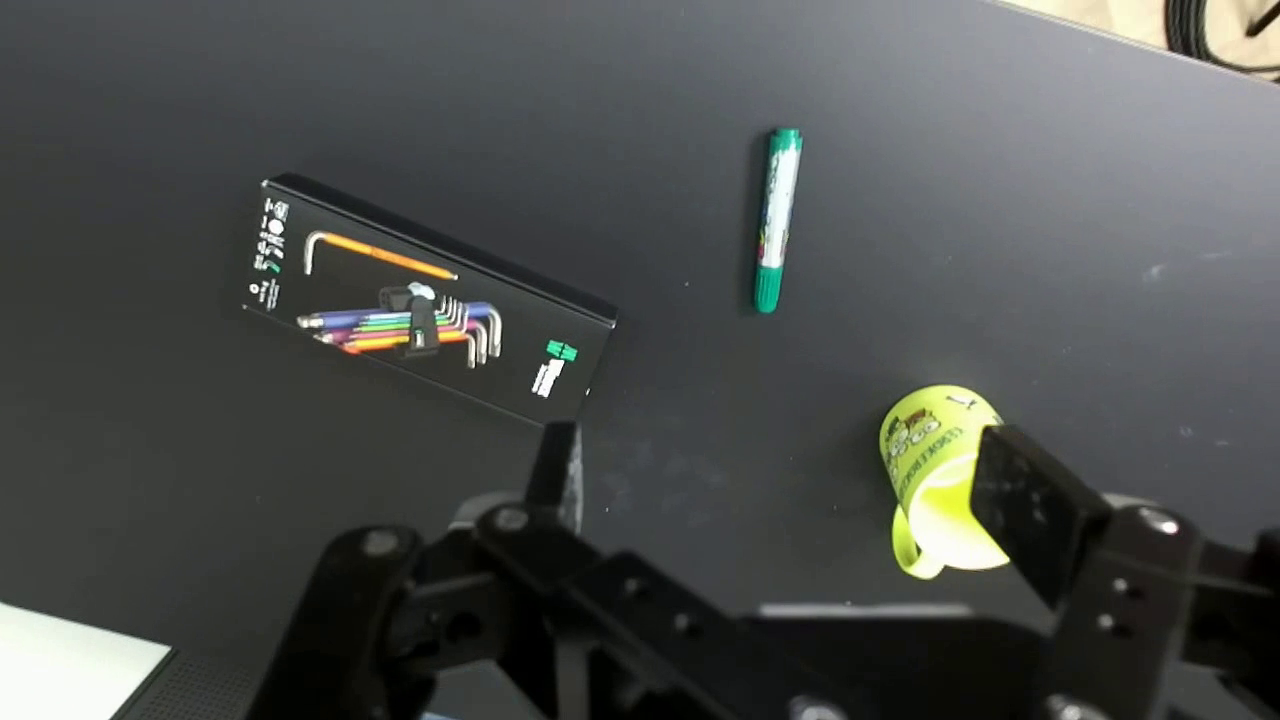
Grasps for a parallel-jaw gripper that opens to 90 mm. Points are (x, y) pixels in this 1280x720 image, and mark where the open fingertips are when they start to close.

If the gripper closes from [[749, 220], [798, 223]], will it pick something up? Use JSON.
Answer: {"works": true}

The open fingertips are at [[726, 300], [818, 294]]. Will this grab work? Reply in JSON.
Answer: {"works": false, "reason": "off_balance"}

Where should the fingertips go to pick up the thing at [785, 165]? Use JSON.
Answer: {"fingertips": [[742, 223], [804, 227]]}

